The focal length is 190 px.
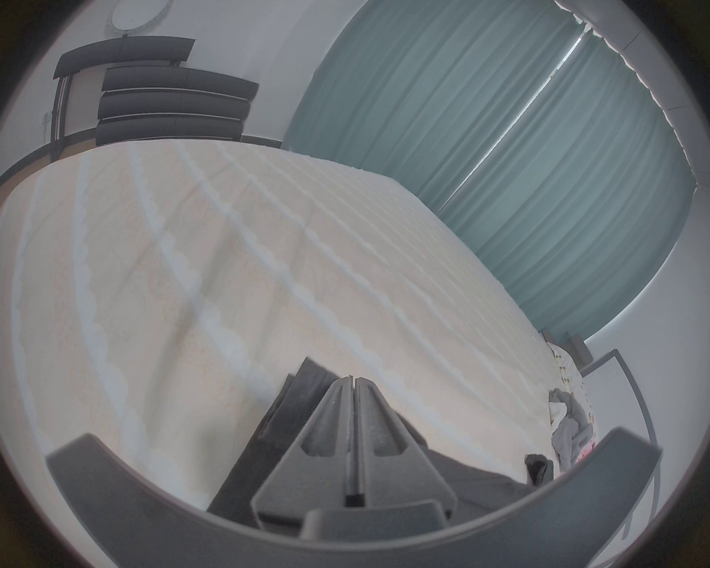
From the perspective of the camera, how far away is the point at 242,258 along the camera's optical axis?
0.500 ft

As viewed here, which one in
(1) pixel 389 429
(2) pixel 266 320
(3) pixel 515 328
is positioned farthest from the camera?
(3) pixel 515 328

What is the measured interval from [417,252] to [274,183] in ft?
1.00

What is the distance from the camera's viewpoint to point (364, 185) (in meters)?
0.55

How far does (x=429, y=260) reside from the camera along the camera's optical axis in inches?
16.11

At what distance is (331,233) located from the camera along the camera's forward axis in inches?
10.13

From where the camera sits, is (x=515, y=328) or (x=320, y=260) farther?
(x=515, y=328)

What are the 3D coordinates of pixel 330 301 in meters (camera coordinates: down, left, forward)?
(0.016, 0.023, 0.178)

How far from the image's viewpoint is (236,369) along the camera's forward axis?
0.10m

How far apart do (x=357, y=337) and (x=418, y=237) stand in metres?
0.39

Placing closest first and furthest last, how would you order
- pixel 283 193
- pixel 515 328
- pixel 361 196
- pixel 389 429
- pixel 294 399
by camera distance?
pixel 389 429 → pixel 294 399 → pixel 283 193 → pixel 361 196 → pixel 515 328

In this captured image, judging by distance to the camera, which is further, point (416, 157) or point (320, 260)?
point (416, 157)

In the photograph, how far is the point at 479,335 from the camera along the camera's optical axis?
312 mm

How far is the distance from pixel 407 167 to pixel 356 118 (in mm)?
624

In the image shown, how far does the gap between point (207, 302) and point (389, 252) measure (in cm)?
26.6

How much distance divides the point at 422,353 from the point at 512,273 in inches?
55.86

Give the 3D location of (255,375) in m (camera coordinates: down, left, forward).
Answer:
(0.057, 0.061, 0.104)

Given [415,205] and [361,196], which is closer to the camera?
[361,196]

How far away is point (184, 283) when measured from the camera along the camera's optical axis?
0.359 feet

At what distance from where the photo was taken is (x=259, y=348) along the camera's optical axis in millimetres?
116

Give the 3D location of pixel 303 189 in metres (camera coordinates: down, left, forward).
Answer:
(-0.164, 0.089, 0.305)

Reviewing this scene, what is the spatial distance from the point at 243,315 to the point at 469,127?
156.4 centimetres

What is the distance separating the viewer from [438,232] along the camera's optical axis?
0.71 metres
